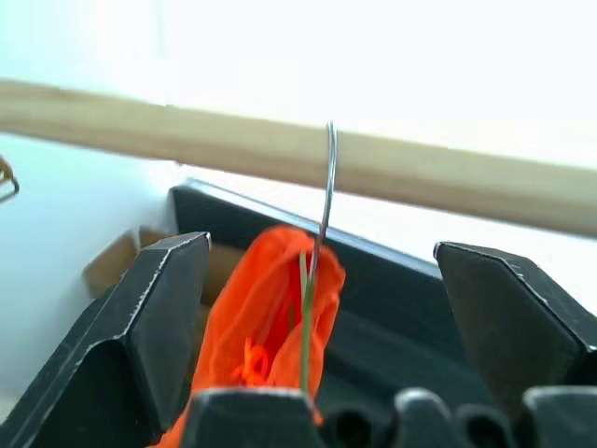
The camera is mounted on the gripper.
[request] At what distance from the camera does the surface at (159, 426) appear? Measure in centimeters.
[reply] 6.7cm or so.
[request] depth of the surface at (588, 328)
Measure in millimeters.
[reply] The depth is 61mm.
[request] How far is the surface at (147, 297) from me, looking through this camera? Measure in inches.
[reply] Around 2.6in.
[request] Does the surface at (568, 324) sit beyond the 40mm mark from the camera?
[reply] yes
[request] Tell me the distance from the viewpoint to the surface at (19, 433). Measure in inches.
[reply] It's about 2.0in away.
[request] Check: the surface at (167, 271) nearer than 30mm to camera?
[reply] no
